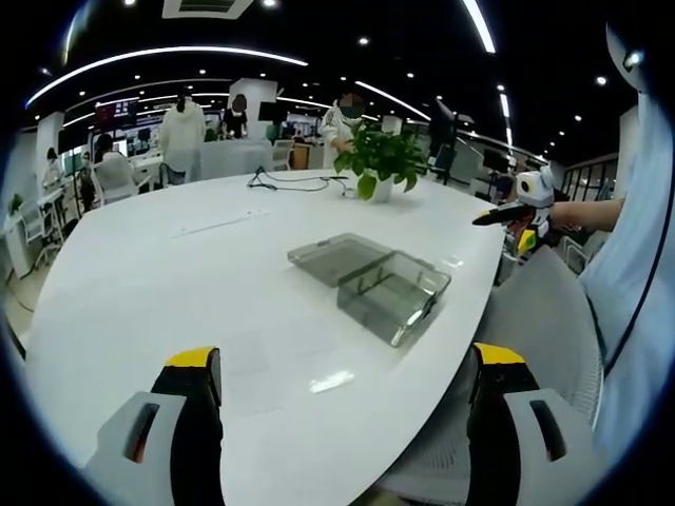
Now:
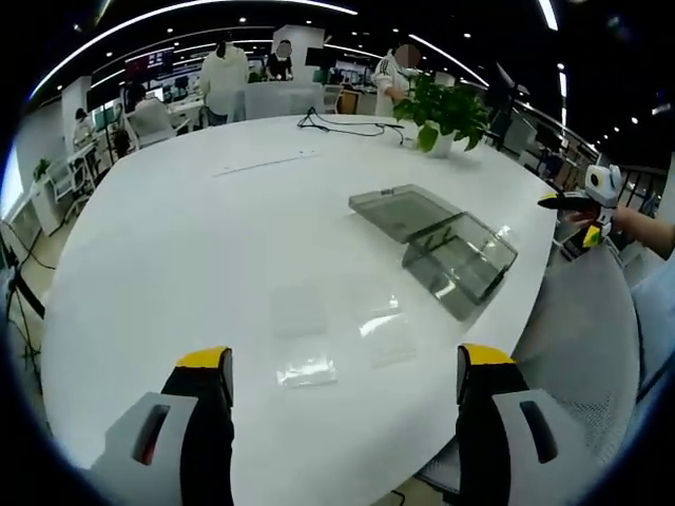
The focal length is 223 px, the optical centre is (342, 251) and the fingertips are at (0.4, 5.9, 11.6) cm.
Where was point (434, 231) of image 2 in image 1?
[365, 272]
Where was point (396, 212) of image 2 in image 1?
[331, 260]
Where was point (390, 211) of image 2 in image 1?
[326, 260]
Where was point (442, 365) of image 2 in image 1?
[382, 389]
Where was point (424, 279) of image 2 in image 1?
[358, 316]
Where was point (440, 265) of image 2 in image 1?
[373, 302]
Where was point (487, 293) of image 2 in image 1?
[421, 319]
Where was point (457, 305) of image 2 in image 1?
[391, 334]
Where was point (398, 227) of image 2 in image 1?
[332, 273]
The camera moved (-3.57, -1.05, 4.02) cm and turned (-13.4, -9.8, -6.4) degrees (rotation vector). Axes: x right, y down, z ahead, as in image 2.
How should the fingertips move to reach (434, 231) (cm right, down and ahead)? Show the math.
Match in image 1: (365, 272)
Lens distortion: too large to triangulate
Depth ≈ 29.6 cm
Right of the camera ≈ 12.9 cm
Down from the camera ≈ -2.8 cm
From the fingertips = (right, down, depth) - fingertips = (12.9, -2.8, 29.6) - (0.4, 5.9, 11.6) = (12.5, -8.7, 18.0) cm
Between the fingers? no
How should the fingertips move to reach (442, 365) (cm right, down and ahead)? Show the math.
Match in image 1: (382, 389)
Lens distortion: too large to triangulate
Depth ≈ 18.8 cm
Right of the camera ≈ 10.1 cm
Down from the camera ≈ 11.5 cm
From the fingertips = (right, down, depth) - fingertips = (10.1, 11.5, 18.8) - (0.4, 5.9, 11.6) = (9.7, 5.6, 7.2) cm
Between the fingers? no
